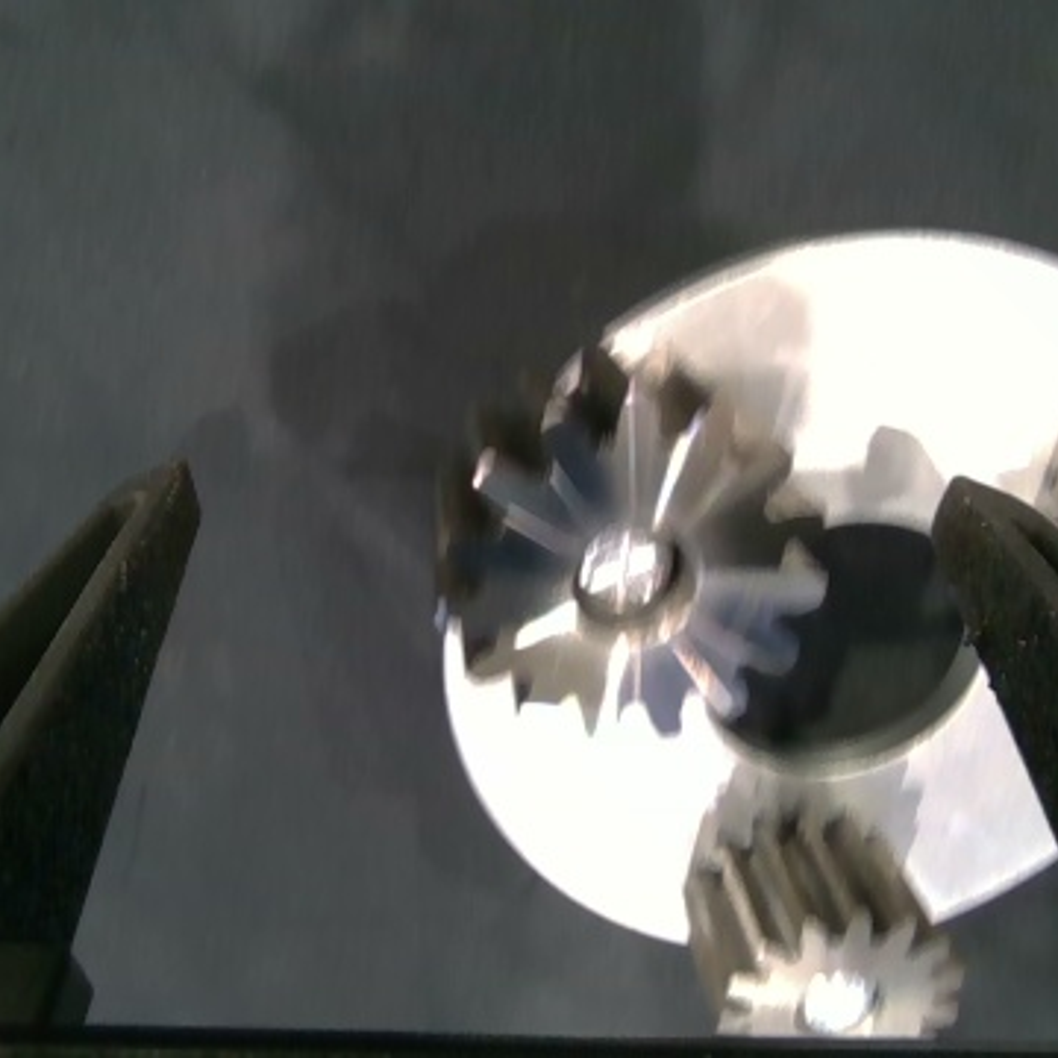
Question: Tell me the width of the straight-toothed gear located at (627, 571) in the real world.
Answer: Approx. 4.4 cm

